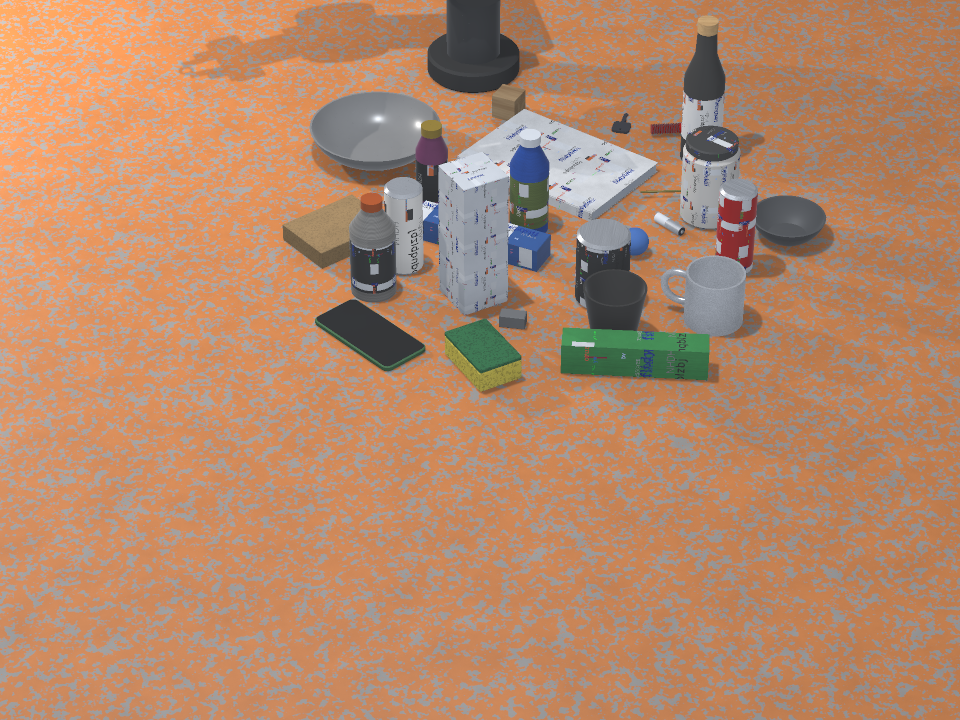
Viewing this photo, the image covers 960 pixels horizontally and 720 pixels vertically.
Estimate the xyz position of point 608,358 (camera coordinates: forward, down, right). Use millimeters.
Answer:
(3621, -2, 170)

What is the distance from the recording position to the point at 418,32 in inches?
171.48

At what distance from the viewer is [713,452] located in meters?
3.510

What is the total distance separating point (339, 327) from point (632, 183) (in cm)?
54.1

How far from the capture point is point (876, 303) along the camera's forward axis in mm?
3771

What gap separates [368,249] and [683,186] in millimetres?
485

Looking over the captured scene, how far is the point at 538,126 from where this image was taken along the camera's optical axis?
410.3 centimetres

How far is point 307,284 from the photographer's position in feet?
12.483

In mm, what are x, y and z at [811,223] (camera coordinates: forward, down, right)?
(3904, -195, 473)

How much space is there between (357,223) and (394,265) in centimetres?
8.6

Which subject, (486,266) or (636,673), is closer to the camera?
(636,673)

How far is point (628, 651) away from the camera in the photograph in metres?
3.214

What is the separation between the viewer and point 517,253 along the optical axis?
382.5cm

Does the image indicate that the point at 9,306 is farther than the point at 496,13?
No

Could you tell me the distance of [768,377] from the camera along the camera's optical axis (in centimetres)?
363.7

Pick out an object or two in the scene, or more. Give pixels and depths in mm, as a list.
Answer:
- bottle [372,251]: 3719 mm
- sponge [483,355]: 3613 mm

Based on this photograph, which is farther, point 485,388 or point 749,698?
point 485,388

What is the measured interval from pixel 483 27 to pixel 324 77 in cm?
26.6
